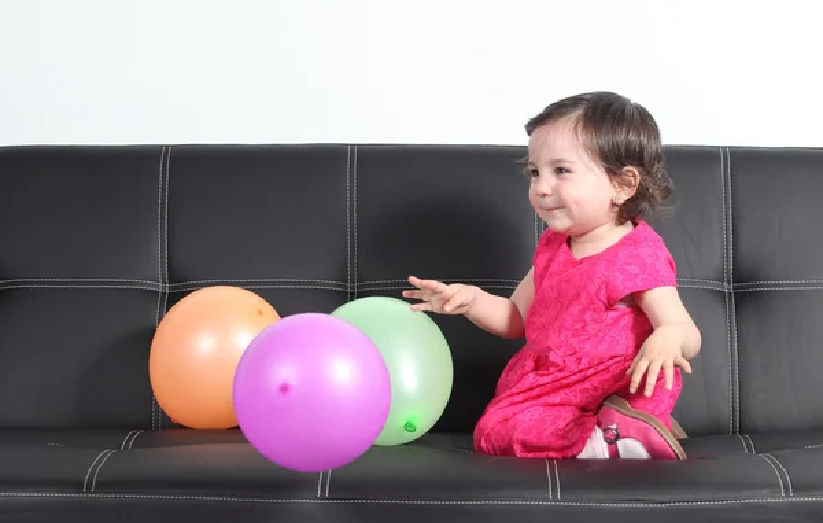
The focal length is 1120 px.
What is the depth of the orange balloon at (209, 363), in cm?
217.0
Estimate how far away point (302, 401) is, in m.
1.718
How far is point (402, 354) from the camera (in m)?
2.061
